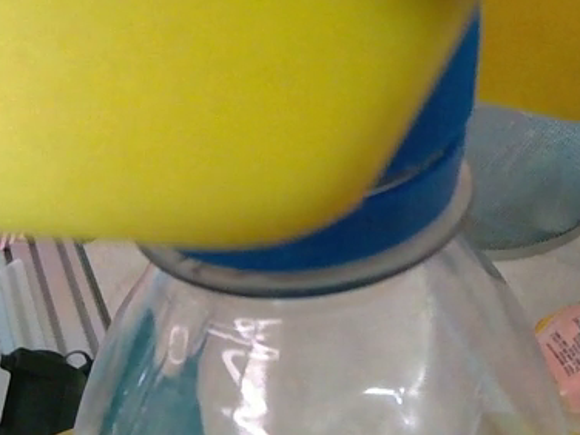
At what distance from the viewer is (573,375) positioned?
36.4 cm

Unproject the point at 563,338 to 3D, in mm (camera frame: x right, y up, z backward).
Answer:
(170, -75, -370)

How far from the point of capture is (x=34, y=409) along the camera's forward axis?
388mm

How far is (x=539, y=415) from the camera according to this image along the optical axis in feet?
0.232

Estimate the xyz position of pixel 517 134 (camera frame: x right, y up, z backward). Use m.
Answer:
(0.137, 0.050, -0.362)

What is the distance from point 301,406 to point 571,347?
0.354 m

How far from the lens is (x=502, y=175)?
0.394 metres

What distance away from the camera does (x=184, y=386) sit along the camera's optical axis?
66mm

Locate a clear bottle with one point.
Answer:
(329, 418)

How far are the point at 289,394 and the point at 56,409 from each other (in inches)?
15.06

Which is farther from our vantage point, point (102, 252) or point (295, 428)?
point (102, 252)

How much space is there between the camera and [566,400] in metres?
0.369

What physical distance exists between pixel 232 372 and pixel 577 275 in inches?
17.95

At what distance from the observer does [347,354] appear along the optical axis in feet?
0.207

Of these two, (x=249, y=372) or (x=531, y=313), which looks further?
(x=531, y=313)

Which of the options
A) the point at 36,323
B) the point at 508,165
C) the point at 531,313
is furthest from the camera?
the point at 36,323

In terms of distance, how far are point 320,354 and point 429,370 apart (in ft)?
0.040

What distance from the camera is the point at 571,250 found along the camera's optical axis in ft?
1.553
